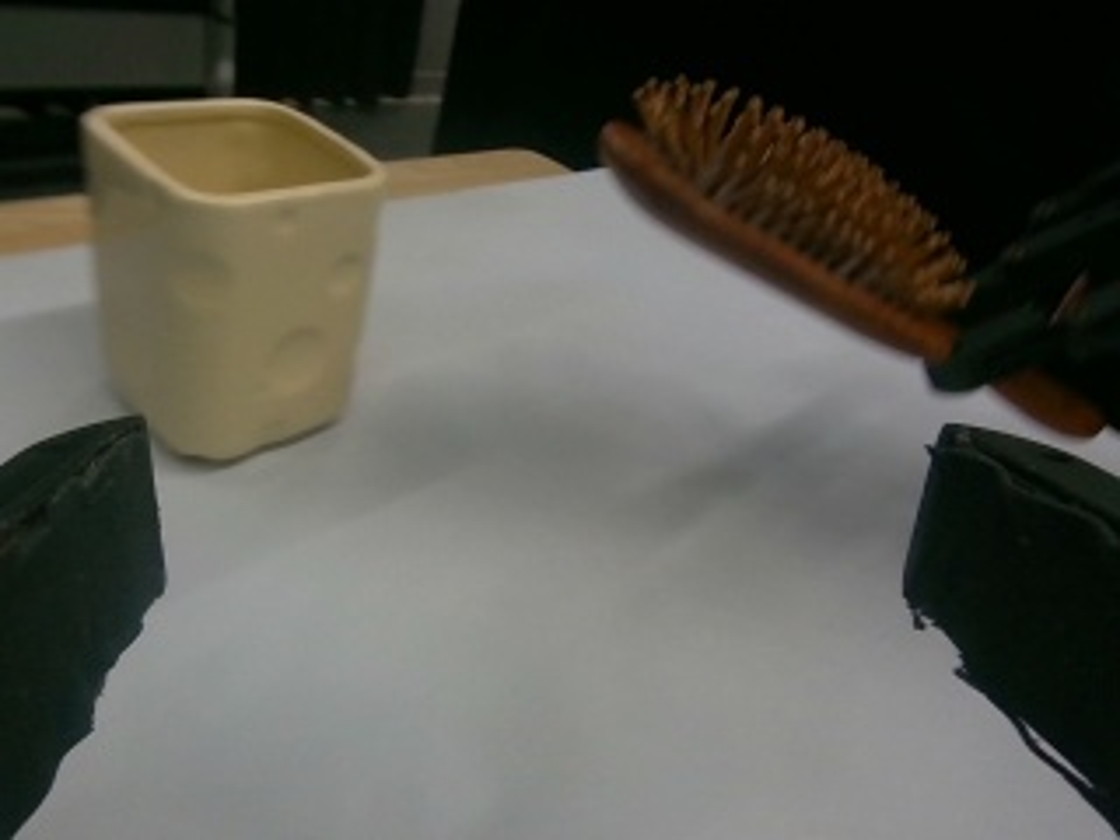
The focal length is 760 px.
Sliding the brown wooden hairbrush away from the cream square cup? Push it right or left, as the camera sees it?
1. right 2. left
1.
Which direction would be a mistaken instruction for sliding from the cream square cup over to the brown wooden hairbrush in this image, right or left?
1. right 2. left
2.
